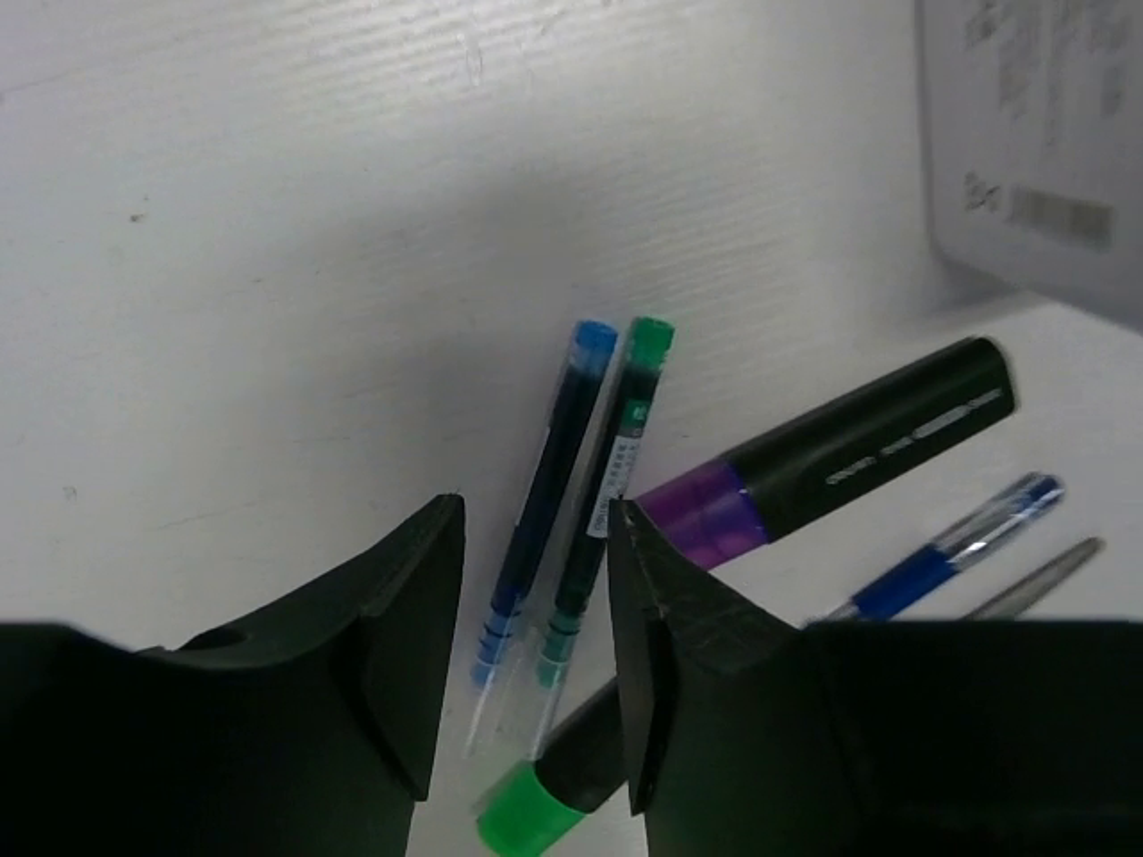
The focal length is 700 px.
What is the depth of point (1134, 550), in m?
0.217
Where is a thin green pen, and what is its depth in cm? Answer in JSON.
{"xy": [606, 468], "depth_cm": 18.3}
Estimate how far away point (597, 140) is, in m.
0.155
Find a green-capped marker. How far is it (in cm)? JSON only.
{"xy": [538, 806], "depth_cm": 22.1}
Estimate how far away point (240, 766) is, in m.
0.055
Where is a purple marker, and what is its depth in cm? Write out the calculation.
Position in the image: (840, 456)
Endpoints: (810, 411), (854, 499)
Span in pixels = √((854 - 810)² + (499 - 411)²) = 98 px
Actual span ≈ 2.6 cm
Depth = focal length · actual span / span in pixels = 700 · 2.6 / 98 = 18.6 cm
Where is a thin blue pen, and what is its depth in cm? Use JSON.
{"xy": [538, 502], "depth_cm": 18.7}
